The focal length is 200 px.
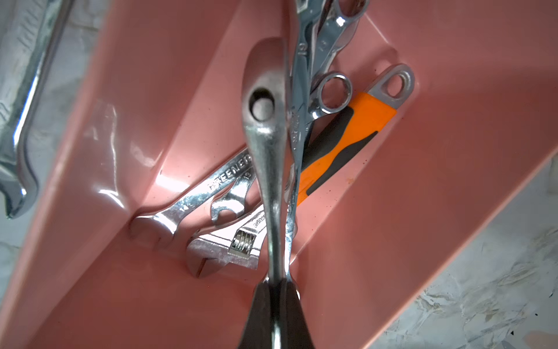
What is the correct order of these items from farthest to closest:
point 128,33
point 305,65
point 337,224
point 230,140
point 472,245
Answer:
point 472,245
point 337,224
point 230,140
point 305,65
point 128,33

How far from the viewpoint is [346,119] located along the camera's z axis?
125mm

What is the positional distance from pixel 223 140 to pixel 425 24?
13.3 cm

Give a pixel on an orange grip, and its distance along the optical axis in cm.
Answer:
(341, 142), 12.8 cm

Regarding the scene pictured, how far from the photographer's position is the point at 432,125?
0.431 ft

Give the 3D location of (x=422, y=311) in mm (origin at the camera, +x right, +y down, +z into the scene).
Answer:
(205, 170, 272)

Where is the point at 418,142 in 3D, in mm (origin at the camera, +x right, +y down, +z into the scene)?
(98, -24, 134)

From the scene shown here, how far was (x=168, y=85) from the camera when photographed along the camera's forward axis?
8.3 cm

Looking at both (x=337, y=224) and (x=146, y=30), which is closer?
(x=146, y=30)

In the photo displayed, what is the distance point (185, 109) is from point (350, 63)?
111 mm

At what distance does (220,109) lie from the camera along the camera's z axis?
0.410ft

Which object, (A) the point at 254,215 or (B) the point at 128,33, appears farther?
(A) the point at 254,215

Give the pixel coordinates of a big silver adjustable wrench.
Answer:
(266, 144)

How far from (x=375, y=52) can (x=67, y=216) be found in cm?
17.7

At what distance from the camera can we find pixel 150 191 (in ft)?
0.444

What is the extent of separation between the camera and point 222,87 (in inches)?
4.75

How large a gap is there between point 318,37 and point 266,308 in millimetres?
133

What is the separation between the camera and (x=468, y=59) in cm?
10.9

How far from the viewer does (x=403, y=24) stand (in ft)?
0.381
